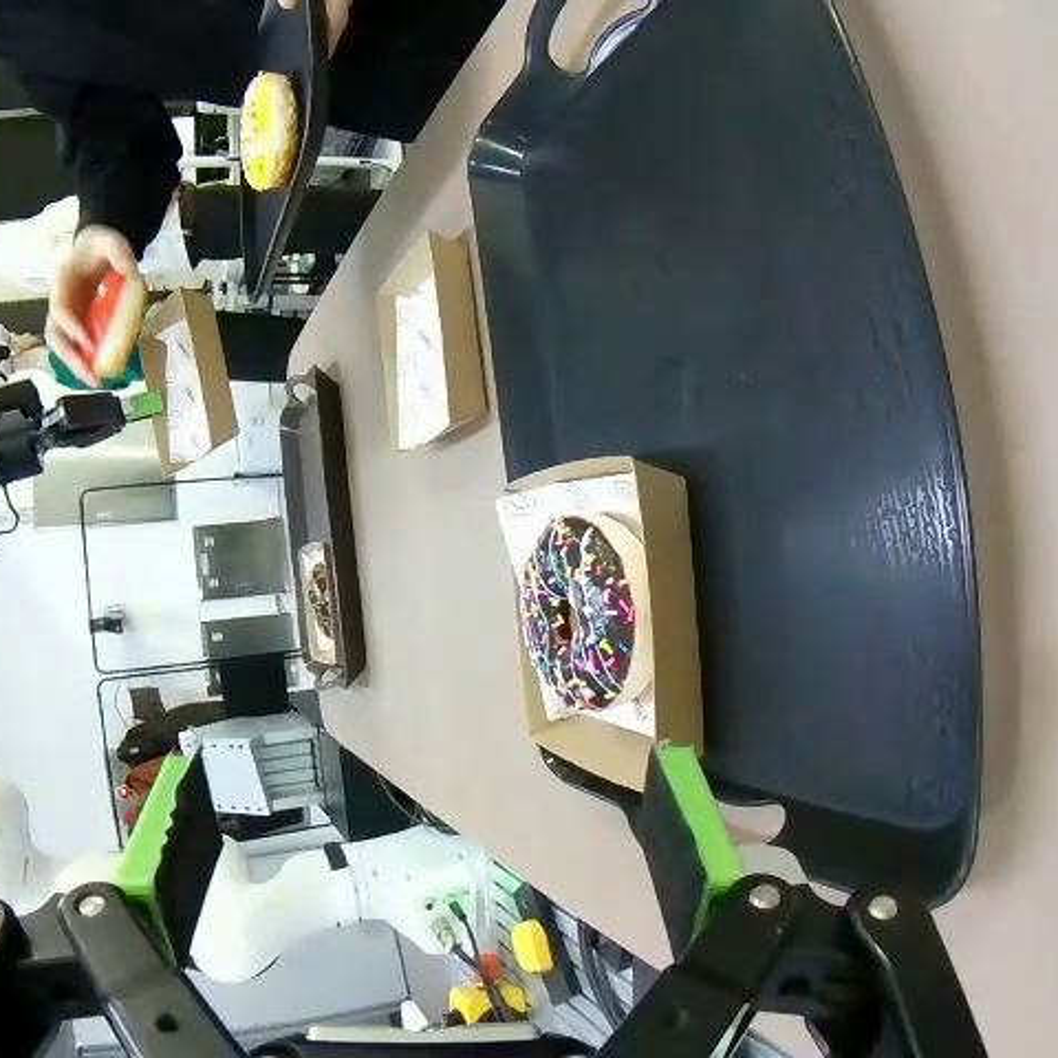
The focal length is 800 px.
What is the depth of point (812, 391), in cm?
25.6
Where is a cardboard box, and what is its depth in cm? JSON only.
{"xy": [179, 340], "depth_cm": 64.0}
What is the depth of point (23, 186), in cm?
364.6
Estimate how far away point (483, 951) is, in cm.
95.2
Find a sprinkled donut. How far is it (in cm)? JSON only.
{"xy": [587, 618], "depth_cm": 35.5}
